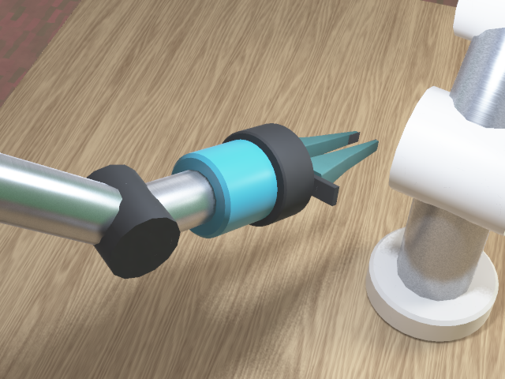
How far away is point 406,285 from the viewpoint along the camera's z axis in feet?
3.079

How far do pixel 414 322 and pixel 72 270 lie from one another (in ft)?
1.217

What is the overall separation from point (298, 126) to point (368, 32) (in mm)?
241

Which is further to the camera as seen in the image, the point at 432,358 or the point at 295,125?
the point at 295,125

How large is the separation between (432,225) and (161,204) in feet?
1.099

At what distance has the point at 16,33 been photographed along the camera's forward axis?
275.1 cm

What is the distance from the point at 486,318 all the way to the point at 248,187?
397 mm

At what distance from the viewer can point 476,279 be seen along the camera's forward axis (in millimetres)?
954

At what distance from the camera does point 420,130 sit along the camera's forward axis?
2.642 feet

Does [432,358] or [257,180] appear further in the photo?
[432,358]

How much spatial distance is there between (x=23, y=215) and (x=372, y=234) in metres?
0.554

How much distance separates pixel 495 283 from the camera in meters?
0.950

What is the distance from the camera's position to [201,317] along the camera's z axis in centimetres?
94.3

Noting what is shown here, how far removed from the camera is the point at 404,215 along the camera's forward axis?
1062 mm

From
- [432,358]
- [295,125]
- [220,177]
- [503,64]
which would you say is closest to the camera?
[220,177]

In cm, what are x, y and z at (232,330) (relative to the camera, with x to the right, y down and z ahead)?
(-2.1, 14.7, 93.3)

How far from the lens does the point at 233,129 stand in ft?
3.781

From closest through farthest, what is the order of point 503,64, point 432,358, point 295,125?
point 503,64 < point 432,358 < point 295,125

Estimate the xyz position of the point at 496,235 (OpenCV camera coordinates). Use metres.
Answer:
(0.286, 0.054, 1.047)

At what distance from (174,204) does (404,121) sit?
0.609m

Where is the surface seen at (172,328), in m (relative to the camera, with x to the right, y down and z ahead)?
(-0.083, 0.145, 0.931)

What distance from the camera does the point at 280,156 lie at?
2.280ft

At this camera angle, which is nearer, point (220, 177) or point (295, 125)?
point (220, 177)
